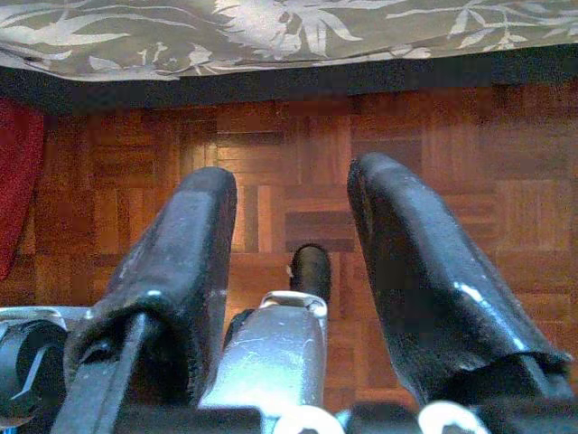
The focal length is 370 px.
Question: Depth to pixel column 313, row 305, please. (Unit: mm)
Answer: About 432 millimeters

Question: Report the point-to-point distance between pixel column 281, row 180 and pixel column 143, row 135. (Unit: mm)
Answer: About 292 millimeters

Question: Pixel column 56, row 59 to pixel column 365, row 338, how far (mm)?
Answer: About 656 millimeters

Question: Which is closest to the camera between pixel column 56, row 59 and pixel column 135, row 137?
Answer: Pixel column 56, row 59

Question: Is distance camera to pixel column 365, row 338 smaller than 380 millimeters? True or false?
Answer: False

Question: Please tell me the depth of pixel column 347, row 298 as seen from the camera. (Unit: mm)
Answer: About 684 millimeters

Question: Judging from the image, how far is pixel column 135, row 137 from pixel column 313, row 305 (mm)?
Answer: About 513 millimeters

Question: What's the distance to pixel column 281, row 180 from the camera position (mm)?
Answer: About 697 millimeters

